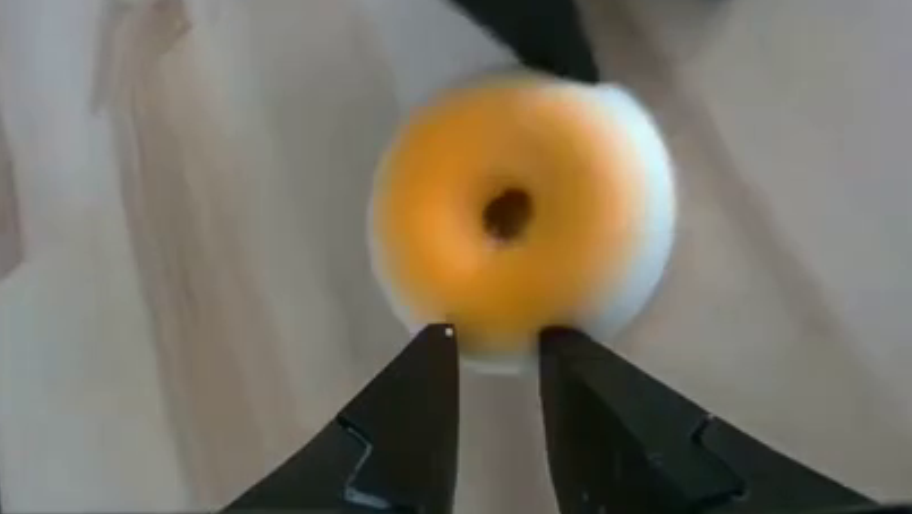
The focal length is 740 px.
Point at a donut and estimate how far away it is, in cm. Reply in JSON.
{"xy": [523, 193], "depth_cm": 12.3}
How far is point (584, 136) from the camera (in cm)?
11.7
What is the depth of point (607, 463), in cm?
7.6
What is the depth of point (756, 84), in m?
0.116
